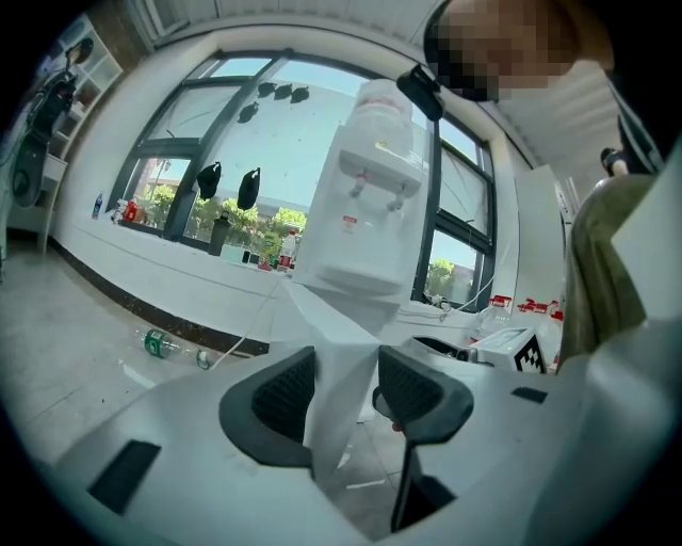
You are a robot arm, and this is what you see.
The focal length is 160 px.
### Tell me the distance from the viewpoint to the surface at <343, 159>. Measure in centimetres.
36.1

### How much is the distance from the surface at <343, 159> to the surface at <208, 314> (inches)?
29.4

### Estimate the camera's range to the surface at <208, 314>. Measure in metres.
0.536

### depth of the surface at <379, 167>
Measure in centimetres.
37.5

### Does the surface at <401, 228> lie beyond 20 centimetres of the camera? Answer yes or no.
yes

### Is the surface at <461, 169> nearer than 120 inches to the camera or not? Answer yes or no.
yes

